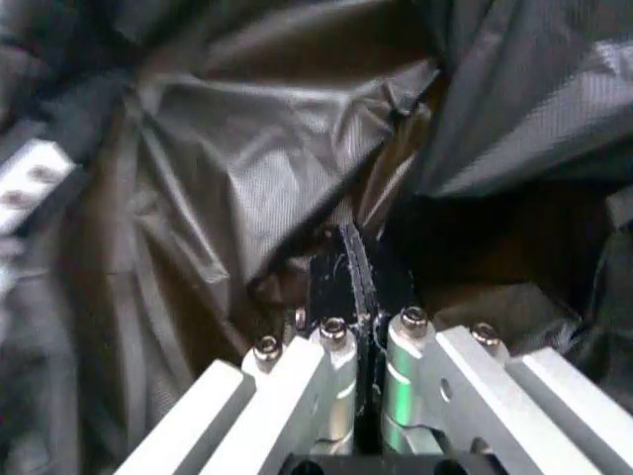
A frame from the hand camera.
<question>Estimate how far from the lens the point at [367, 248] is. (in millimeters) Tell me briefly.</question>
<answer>Roughly 94 millimeters from the viewpoint.</answer>
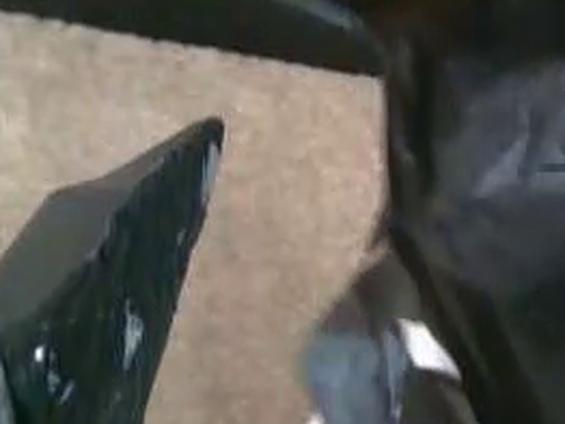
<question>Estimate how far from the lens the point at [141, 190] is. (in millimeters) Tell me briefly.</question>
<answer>Roughly 109 millimeters from the viewpoint.</answer>
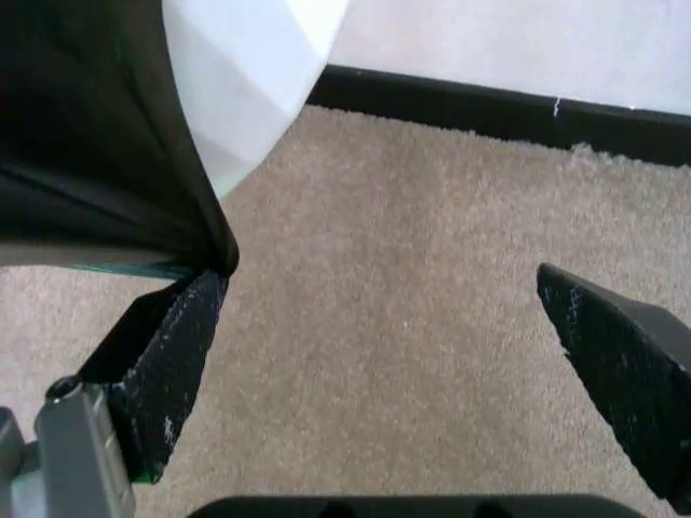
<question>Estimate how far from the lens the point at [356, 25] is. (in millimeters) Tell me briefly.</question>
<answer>Roughly 405 millimeters from the viewpoint.</answer>
